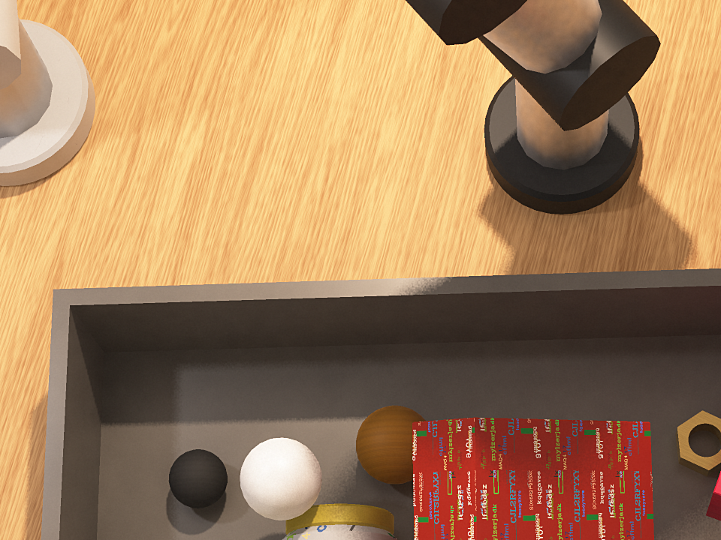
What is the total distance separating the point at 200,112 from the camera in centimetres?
158.9

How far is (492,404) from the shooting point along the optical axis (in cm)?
148.8

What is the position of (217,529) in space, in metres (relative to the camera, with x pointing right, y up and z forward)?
(-0.105, -0.191, 1.476)

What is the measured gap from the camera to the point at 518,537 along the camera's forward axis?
49.06 inches

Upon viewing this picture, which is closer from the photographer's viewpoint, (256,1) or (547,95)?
(547,95)

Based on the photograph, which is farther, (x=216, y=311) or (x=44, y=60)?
(x=44, y=60)

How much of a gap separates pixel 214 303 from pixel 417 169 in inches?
9.01

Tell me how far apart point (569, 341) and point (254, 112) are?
310mm

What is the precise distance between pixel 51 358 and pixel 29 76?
233mm

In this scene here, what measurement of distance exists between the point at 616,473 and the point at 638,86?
382 millimetres

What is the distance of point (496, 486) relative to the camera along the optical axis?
1240 mm

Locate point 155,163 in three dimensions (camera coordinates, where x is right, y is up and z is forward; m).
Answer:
(-0.161, 0.083, 1.578)

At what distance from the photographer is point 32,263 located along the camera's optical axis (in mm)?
1560

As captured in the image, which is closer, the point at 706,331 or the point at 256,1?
the point at 706,331

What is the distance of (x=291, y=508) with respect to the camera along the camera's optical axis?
4.496ft

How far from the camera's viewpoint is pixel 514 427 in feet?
4.114

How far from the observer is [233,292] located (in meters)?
1.410
